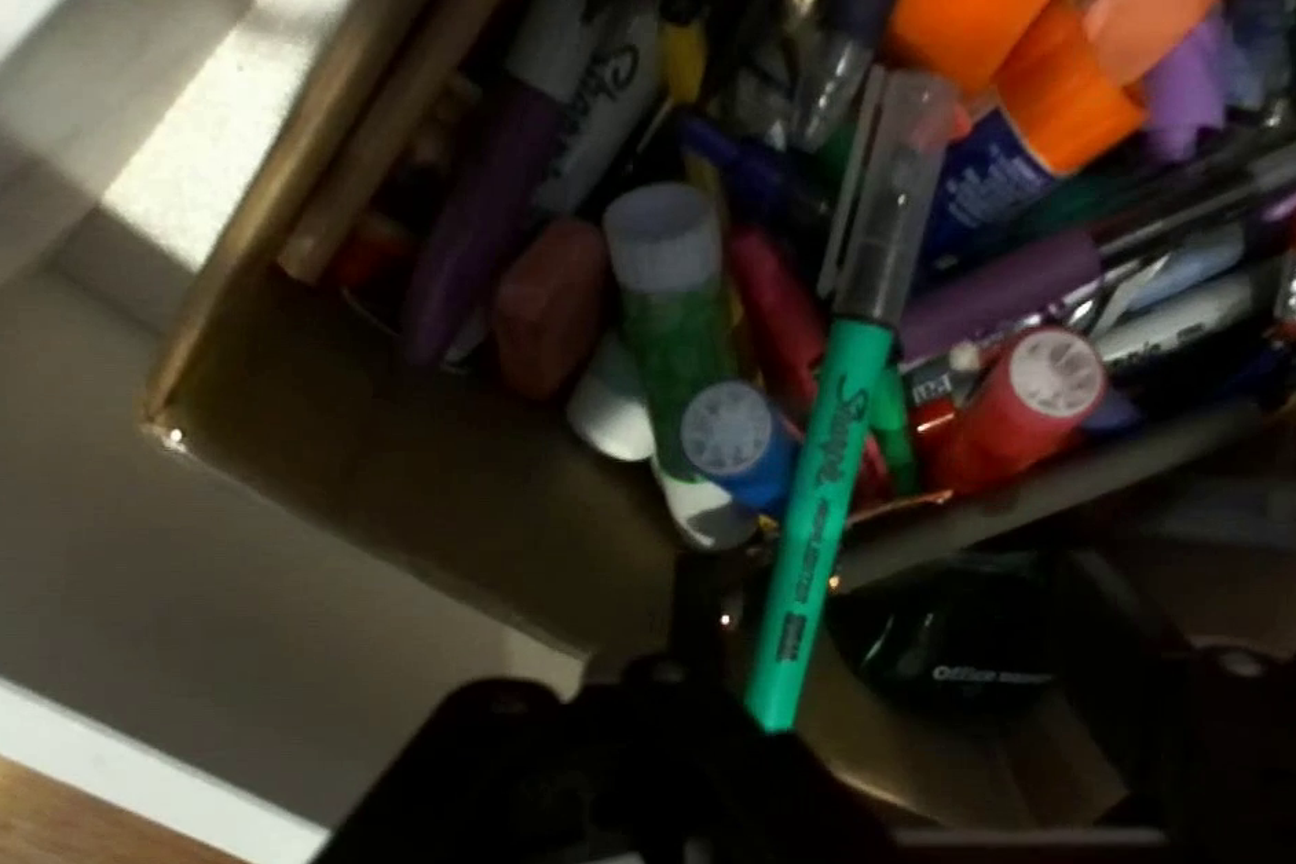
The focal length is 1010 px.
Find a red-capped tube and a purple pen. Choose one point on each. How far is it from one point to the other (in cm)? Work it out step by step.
Red-capped tube: at (1014, 412), depth: about 18.5 cm
Purple pen: at (1014, 295), depth: about 18.0 cm
Difference across the image: about 2.1 cm
Depth difference = 18.5 - 18.0 = 0.5 cm
Straight-line distance = sqrt(difference across the image^2 + depth difference^2) = sqrt(2.1^2 + 0.5^2) = 2.2 cm
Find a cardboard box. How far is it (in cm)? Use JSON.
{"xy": [410, 528], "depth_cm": 15.6}
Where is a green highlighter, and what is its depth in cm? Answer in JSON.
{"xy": [822, 480], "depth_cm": 17.3}
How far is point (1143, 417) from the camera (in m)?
0.222
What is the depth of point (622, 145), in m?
0.179
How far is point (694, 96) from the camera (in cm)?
17.2
